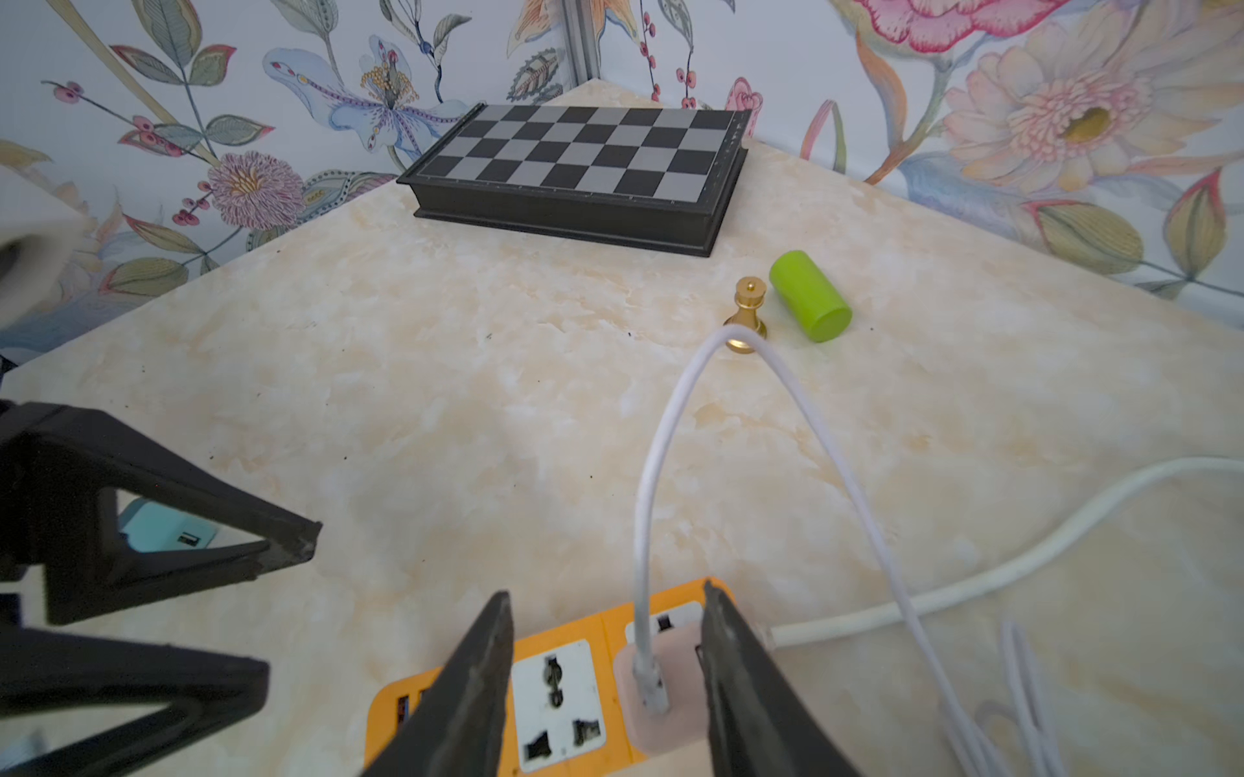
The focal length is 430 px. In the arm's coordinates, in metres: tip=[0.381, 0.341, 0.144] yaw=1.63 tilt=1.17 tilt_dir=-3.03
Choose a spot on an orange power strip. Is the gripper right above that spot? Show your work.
Orange power strip: at (558, 694)
Spot straight below the gripper: (632, 664)
Gap right in the picture ≈ -0.033 m
Gap up in the picture ≈ -0.002 m
Picture right, in the arm's axes = (cos(yaw), sin(yaw)) = (cos(1.63), sin(1.63)) = (-0.059, 0.998)
Picture up, in the arm's axes = (-sin(yaw), cos(yaw)) = (-0.998, -0.059)
Move = gap right × picture right + gap up × picture up = -0.033 × (-0.059, 0.998) + (-0.002) × (-0.998, -0.059) = (0.004, -0.033) m
Target = tip + move = (0.381, 0.341) + (0.004, -0.033) = (0.385, 0.308) m
Distance to move = √(0.004² + (-0.033)²) = 0.033 m
Lined up (within 0.02 m)? 0.033 ≥ 0.02, so no
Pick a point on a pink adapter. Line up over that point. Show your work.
Pink adapter: at (663, 694)
Spot straight below the gripper: (632, 664)
Gap right in the picture ≈ 0.010 m
Gap up in the picture ≈ -0.007 m
Picture right, in the arm's axes = (cos(yaw), sin(yaw)) = (cos(1.63), sin(1.63)) = (-0.059, 0.998)
Picture up, in the arm's axes = (-sin(yaw), cos(yaw)) = (-0.998, -0.059)
Move = gap right × picture right + gap up × picture up = 0.010 × (-0.059, 0.998) + (-0.007) × (-0.998, -0.059) = (0.006, 0.010) m
Target = tip + move = (0.381, 0.341) + (0.006, 0.010) = (0.387, 0.351) m
Distance to move = √(0.006² + 0.010²) = 0.012 m
Already lined up (within 0.02 m)? 0.012 < 0.02, so yes
